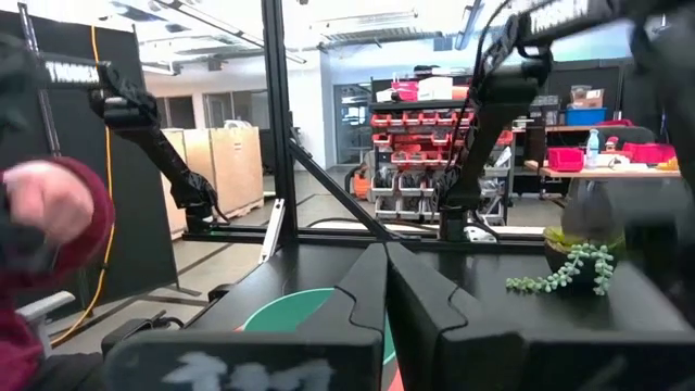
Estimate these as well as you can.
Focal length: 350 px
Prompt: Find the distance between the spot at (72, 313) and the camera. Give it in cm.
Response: 214.3 centimetres

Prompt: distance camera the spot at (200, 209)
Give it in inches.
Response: 32.8 inches

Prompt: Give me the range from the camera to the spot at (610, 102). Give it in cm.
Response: 358.1 centimetres

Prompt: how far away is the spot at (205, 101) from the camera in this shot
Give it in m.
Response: 4.906 metres

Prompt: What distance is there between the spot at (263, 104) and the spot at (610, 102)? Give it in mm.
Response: 4160 millimetres

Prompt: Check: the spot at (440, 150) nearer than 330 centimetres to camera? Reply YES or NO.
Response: YES

